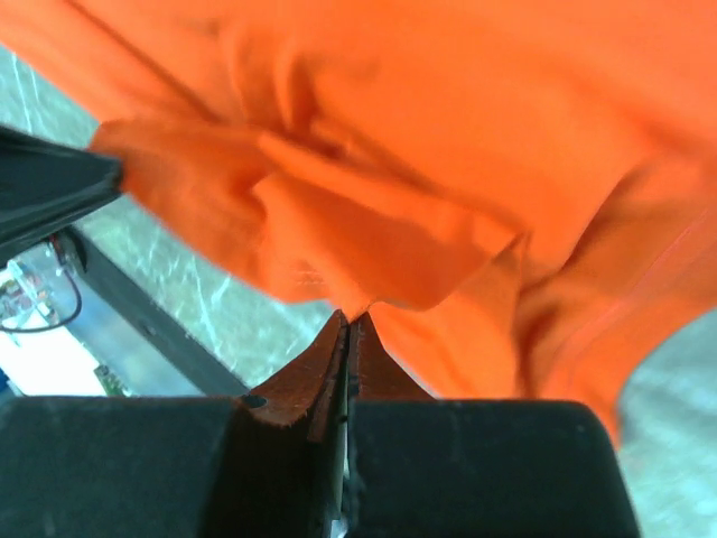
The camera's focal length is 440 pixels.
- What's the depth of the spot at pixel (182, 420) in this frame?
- The spot at pixel (182, 420) sits about 3.3 centimetres away.
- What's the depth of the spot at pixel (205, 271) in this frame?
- The spot at pixel (205, 271) sits about 37.9 centimetres away.
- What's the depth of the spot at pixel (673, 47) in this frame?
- The spot at pixel (673, 47) sits about 11.4 centimetres away.
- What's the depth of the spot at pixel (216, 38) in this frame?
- The spot at pixel (216, 38) sits about 22.2 centimetres away.
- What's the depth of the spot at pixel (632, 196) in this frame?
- The spot at pixel (632, 196) sits about 13.4 centimetres away.
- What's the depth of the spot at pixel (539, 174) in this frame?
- The spot at pixel (539, 174) sits about 15.0 centimetres away.
